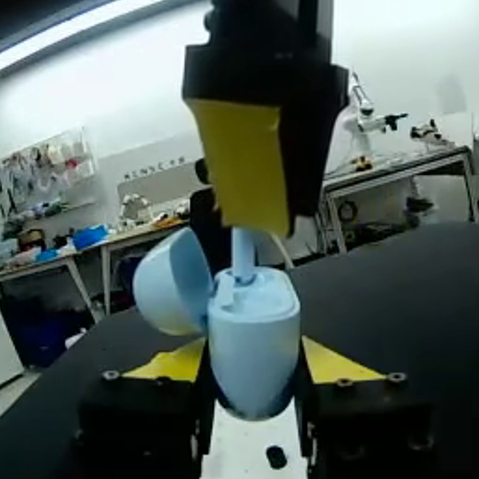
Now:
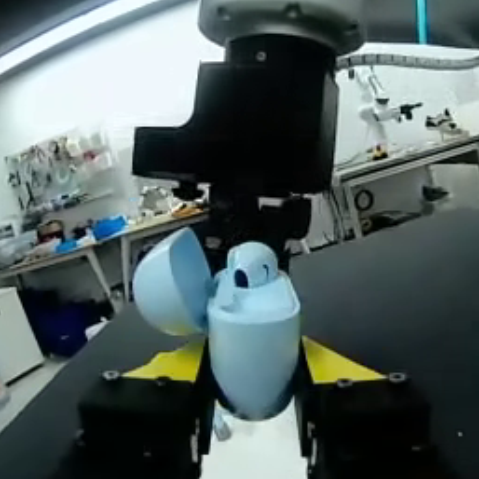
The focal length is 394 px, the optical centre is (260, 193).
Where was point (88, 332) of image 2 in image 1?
[68, 342]
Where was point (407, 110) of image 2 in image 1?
[391, 121]
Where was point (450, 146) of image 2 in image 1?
[435, 157]
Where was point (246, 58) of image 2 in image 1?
moved
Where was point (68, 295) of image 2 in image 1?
[48, 304]
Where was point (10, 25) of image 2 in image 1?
out of view
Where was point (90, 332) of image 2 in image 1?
[69, 342]
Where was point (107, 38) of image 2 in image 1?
[91, 44]
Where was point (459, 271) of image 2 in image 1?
[448, 291]
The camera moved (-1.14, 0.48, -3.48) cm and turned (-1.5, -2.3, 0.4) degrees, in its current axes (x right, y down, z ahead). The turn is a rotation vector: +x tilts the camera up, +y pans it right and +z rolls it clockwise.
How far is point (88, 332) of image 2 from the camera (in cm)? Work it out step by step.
Same point in image 1: (68, 342)
Lens distortion: too large to triangulate
Estimated depth ≈ 244.7 cm
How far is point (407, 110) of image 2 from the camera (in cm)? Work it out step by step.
Same point in image 1: (391, 121)
Lens distortion: too large to triangulate
Estimated depth ≈ 254.4 cm
